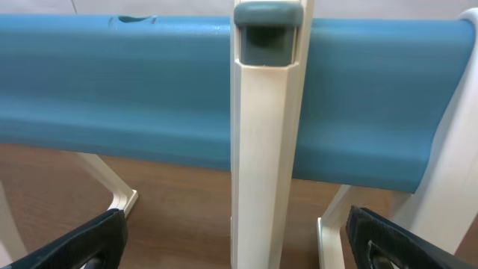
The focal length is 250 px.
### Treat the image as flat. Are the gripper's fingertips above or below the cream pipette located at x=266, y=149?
In the image, the gripper's fingertips are below the cream pipette located at x=266, y=149.

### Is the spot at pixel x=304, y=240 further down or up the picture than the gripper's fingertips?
The spot at pixel x=304, y=240 is further down in the picture.

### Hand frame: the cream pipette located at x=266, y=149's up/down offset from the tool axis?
Shift 25 millimeters up to line up.

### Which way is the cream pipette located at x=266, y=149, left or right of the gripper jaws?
Right!

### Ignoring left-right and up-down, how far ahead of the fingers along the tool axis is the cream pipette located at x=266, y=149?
That'd be 8 millimeters.

